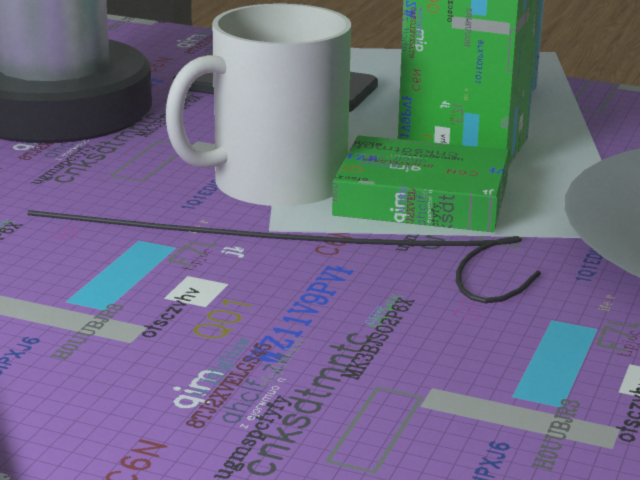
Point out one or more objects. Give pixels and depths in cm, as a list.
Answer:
- box (422, 183): 82.4 cm

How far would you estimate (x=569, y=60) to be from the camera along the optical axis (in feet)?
11.826

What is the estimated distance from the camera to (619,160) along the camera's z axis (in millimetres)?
876

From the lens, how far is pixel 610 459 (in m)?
0.614

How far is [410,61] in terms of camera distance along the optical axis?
2.906 feet

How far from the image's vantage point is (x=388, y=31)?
12.480 feet

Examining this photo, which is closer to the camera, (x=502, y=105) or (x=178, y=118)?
(x=178, y=118)

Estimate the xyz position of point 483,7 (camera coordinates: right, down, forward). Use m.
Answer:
(0.099, -0.140, 0.855)

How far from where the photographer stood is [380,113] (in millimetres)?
994

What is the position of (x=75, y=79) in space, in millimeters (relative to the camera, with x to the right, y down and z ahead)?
(-163, -107, 946)

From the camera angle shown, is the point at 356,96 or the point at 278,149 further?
the point at 356,96

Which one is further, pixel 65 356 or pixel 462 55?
pixel 462 55

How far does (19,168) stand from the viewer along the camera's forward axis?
2.941 ft

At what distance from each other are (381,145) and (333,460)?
0.310m

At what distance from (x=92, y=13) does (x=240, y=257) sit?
0.246 metres

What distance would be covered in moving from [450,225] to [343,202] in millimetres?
64

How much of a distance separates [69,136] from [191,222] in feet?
0.491

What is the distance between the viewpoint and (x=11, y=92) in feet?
3.025
